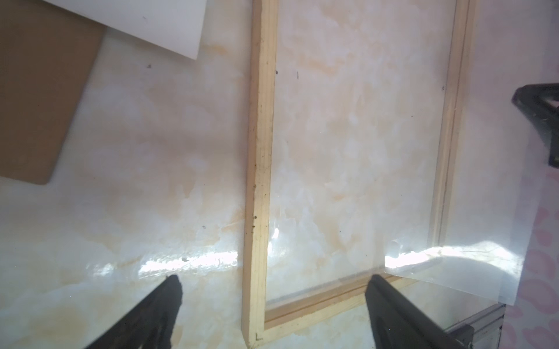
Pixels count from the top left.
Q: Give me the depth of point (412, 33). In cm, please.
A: The z-distance from the camera to point (412, 33) is 25cm.
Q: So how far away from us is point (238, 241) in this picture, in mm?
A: Point (238, 241) appears at a camera distance of 178mm.
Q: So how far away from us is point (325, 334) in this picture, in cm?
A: The z-distance from the camera to point (325, 334) is 24cm.
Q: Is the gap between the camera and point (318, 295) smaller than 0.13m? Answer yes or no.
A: No
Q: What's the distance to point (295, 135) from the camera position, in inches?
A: The range from the camera to point (295, 135) is 8in.
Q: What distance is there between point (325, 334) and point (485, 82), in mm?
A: Point (485, 82) lies at a distance from point (325, 334) of about 481mm.
